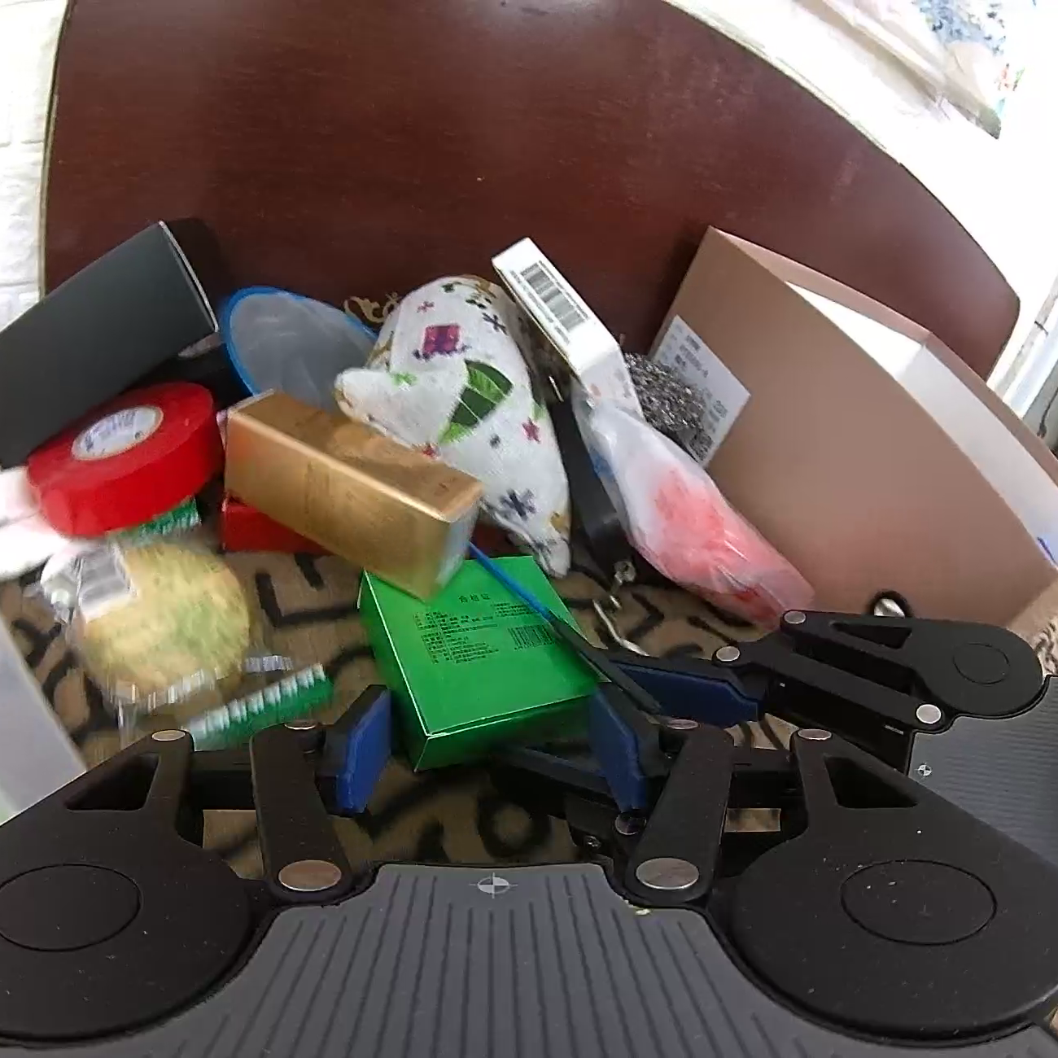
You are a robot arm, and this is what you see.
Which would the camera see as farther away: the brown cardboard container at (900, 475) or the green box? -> brown cardboard container
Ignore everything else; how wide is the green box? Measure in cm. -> 4.7
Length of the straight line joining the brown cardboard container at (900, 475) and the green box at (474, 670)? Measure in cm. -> 19.3
